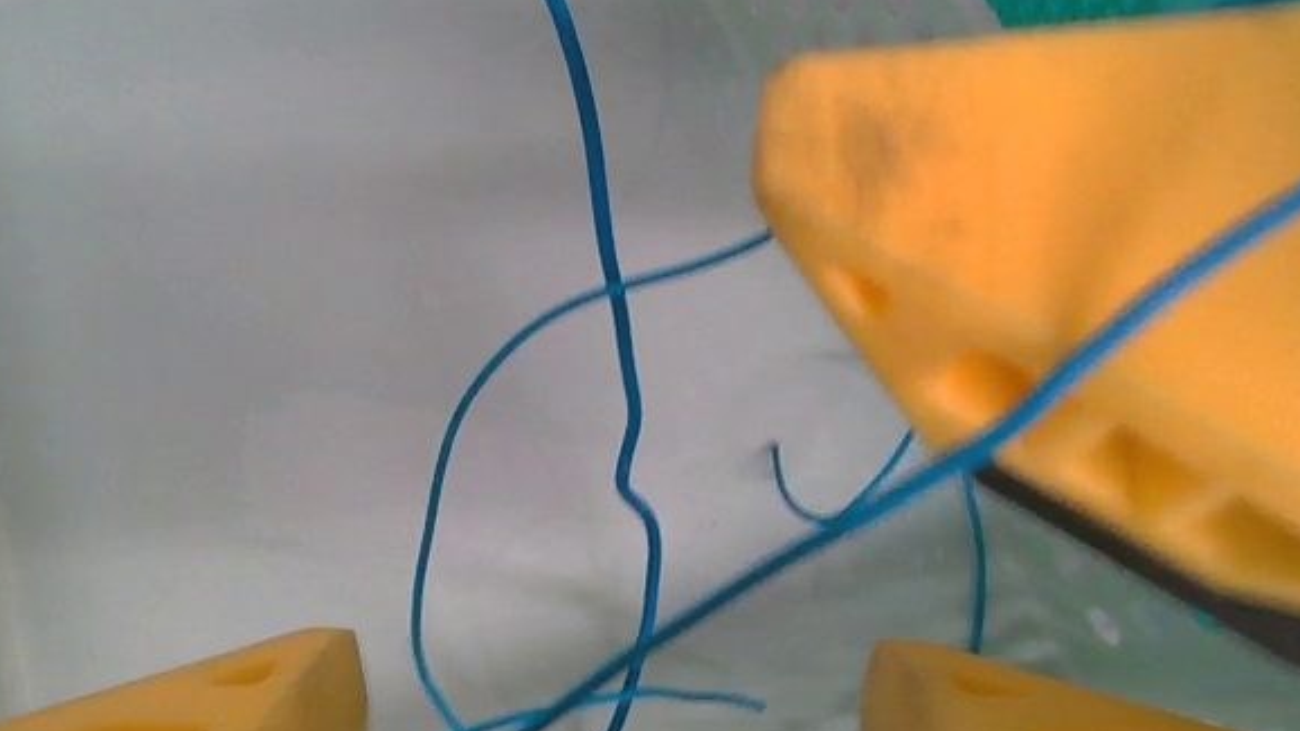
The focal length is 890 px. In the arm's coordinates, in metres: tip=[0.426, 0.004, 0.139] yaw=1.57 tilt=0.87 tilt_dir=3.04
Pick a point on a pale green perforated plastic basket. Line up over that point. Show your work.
Pale green perforated plastic basket: pixel (176, 122)
Going straight down, the gripper lands at: (553, 712)
Error right in the picture ≈ -0.113 m
Error up in the picture ≈ 0.155 m
Picture right, in the arm's axes = (cos(yaw), sin(yaw)) = (cos(1.57), sin(1.57)) = (0.001, 1.000)
Picture up, in the arm's axes = (-sin(yaw), cos(yaw)) = (-1.000, 0.001)
Move = error right × picture right + error up × picture up = -0.113 × (0.001, 1.000) + 0.155 × (-1.000, 0.001) = (-0.155, -0.113) m
New position = tip + move = (0.426, 0.004) + (-0.155, -0.113) = (0.271, -0.109) m
Distance to move = √((-0.155)² + (-0.113)²) = 0.192 m
Lined up already (within 0.02 m)? 0.192 ≥ 0.02, so no
